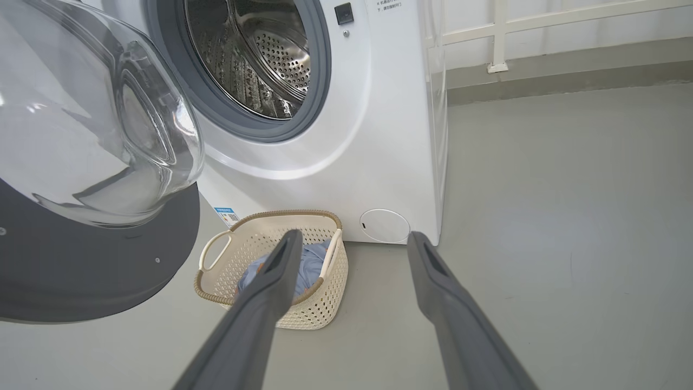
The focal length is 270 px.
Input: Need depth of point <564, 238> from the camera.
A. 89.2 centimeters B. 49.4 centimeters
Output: B
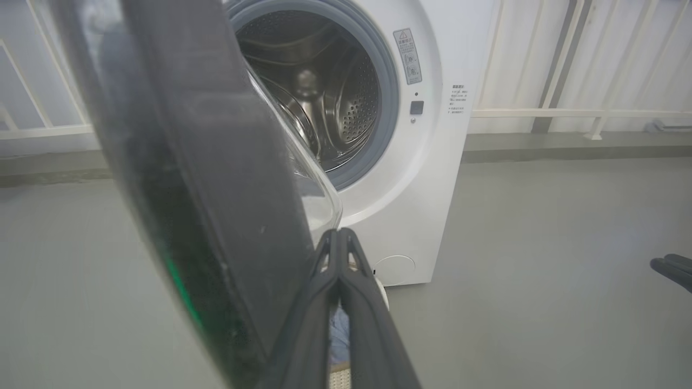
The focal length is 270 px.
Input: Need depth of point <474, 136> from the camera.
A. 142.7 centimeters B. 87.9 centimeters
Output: A
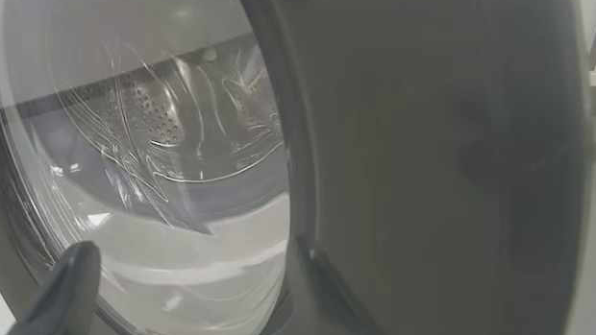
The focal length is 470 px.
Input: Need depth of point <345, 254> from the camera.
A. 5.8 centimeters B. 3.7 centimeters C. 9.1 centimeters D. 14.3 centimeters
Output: D
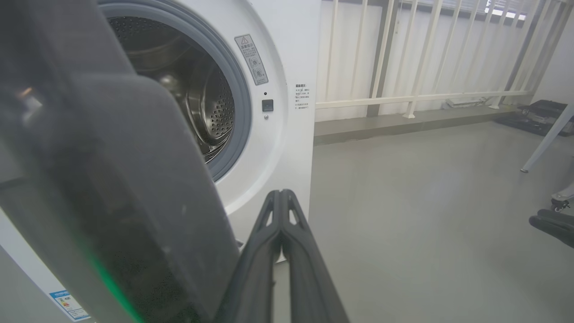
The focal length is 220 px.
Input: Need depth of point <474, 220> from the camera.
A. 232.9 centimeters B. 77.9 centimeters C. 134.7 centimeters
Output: B
